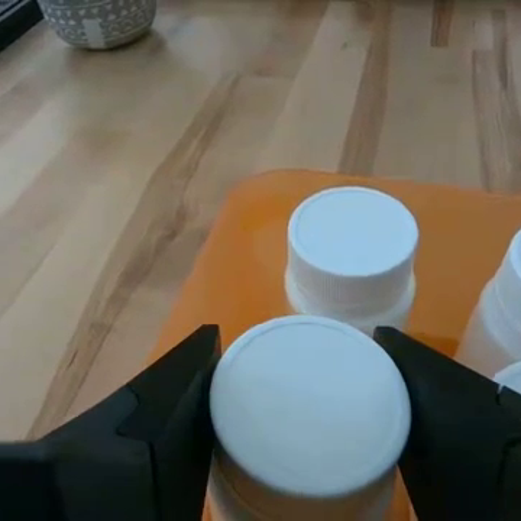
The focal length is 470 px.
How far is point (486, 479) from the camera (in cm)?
6.3
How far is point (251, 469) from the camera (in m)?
0.079
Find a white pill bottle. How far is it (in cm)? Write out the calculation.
Position in the image: (311, 410)
Edges: (212, 418), (410, 418)
Apparent span = 410 - 212 = 198 px
Physical span ~ 3.5 cm
Distance = focal length * physical span / apparent span = 470 * 3.5 / 198 = 8.3 cm
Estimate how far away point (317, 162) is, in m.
0.284
